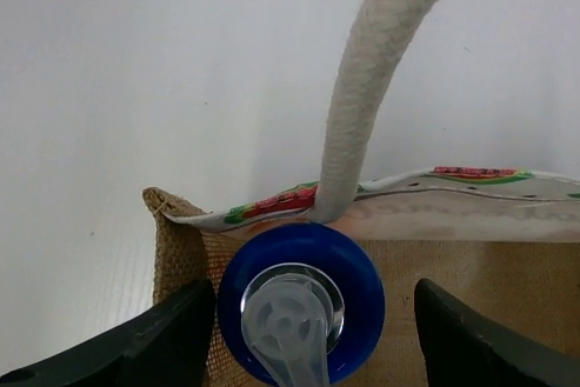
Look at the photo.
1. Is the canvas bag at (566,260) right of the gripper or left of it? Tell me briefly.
That's right.
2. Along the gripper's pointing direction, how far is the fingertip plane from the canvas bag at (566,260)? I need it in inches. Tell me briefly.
Around 3.2 inches to go.
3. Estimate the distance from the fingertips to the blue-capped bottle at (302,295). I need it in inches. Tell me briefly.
About 1.8 inches straight-line.
